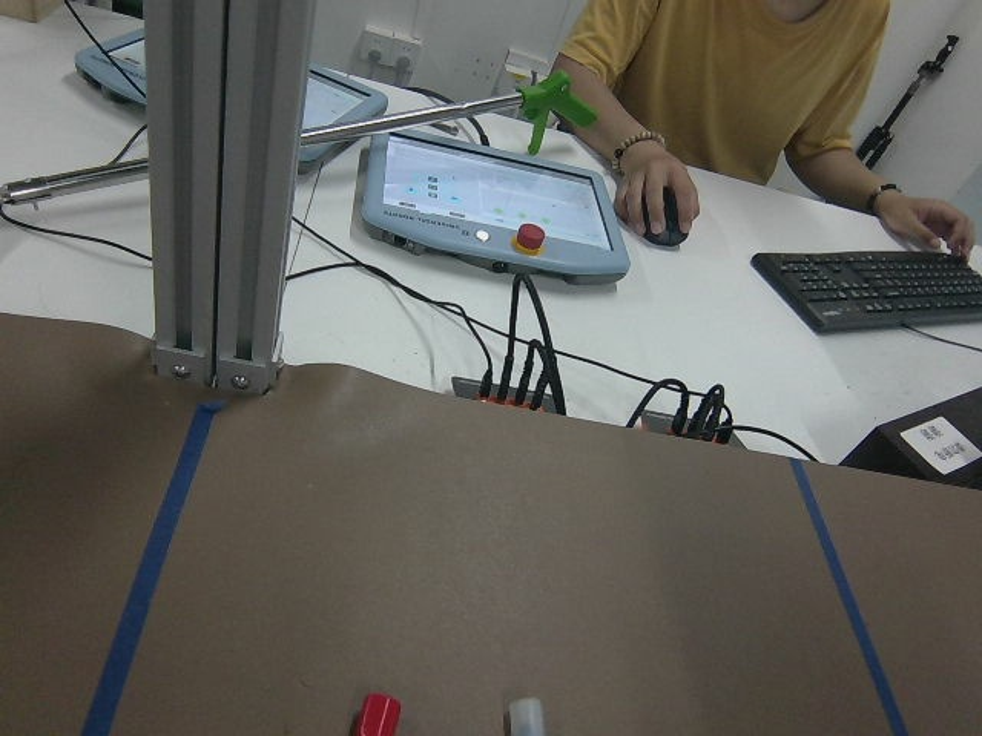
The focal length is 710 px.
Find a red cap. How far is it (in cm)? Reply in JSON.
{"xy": [379, 709], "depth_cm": 31.1}
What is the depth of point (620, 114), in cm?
103.1
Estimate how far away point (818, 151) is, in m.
1.29
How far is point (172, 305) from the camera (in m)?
0.38
